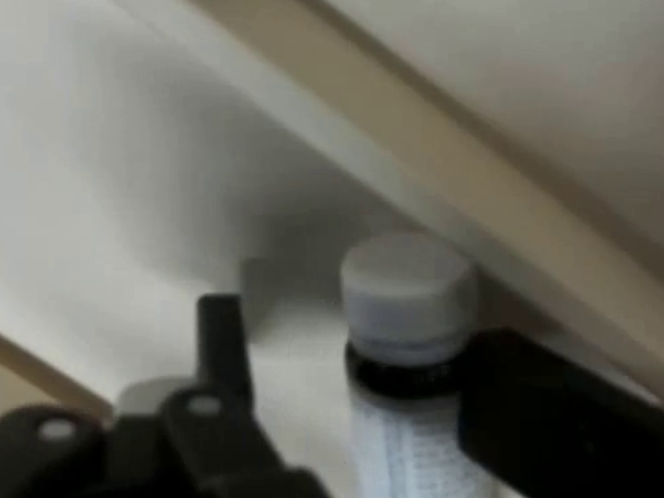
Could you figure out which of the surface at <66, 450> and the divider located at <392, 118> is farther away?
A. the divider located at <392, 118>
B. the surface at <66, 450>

A.

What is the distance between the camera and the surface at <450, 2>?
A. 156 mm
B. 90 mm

A.

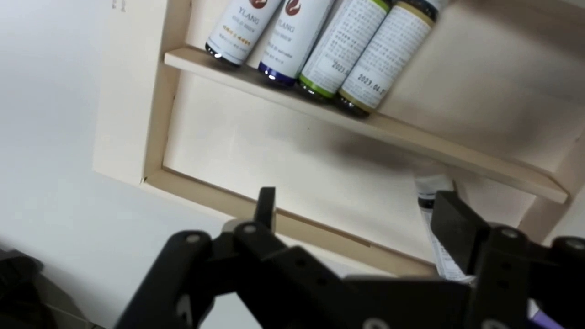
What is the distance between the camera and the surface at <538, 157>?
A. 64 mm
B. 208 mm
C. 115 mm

B.

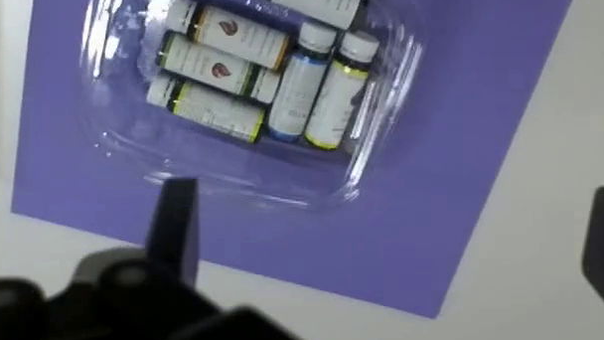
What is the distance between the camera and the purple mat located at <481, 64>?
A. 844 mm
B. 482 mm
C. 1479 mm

B.

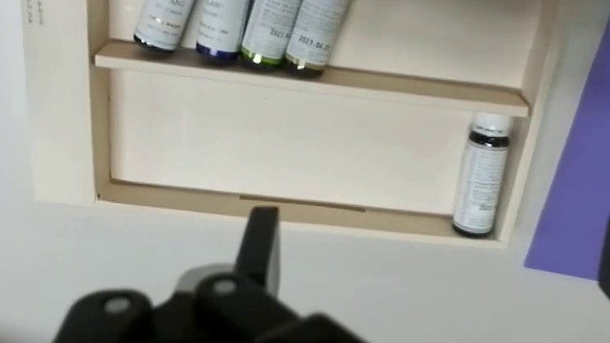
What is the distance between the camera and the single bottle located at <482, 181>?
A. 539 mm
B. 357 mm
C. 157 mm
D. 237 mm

B.

